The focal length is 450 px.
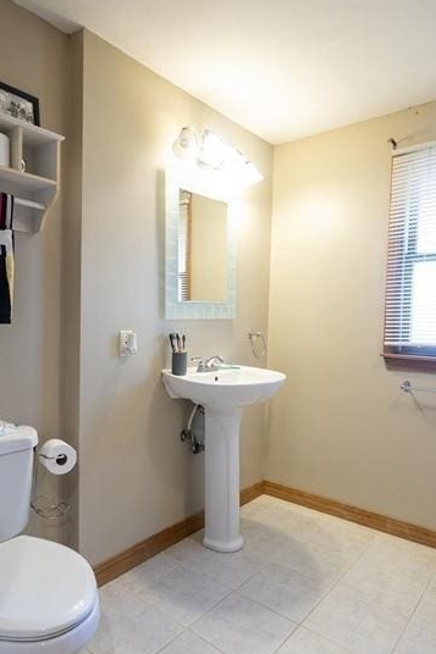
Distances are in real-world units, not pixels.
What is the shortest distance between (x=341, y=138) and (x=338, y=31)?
2.89 feet

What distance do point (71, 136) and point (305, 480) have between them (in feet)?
7.57

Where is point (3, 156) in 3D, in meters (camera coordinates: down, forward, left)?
(-0.57, 1.48, 0.73)

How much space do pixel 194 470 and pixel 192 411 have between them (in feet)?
1.11

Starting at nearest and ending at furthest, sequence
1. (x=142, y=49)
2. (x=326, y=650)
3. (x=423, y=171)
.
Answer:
(x=326, y=650) → (x=142, y=49) → (x=423, y=171)

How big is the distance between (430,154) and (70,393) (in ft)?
6.99

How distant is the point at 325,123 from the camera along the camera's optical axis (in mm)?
2620

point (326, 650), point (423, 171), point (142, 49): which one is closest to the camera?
point (326, 650)

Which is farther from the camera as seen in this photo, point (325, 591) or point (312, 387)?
point (312, 387)

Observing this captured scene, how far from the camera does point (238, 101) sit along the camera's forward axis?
236 cm

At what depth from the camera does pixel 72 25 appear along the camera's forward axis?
1.74m

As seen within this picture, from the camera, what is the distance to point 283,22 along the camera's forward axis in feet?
5.77

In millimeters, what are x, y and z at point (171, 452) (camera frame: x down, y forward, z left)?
(642, 2245, 241)

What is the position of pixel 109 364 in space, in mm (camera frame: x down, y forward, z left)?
(163, 1894, 473)

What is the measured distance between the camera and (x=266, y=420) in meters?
2.95

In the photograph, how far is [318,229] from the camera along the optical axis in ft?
8.97

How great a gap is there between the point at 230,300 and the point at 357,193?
0.94 metres

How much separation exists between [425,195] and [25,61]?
1959 millimetres

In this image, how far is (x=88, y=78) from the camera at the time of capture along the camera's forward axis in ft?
5.82

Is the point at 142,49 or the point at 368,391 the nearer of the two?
the point at 142,49

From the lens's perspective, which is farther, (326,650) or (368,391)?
(368,391)

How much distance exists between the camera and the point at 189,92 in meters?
2.26

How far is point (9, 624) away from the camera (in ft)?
3.44
